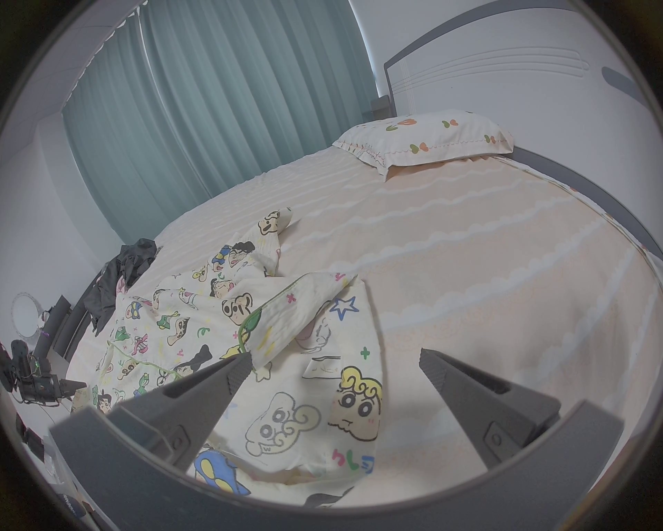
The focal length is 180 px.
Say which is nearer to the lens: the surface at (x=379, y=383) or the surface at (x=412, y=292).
the surface at (x=379, y=383)
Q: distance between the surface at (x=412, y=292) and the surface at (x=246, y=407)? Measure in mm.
approximately 165 mm
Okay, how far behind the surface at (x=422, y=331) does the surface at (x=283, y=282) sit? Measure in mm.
approximately 48 mm
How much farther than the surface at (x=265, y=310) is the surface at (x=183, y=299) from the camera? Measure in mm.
approximately 89 mm
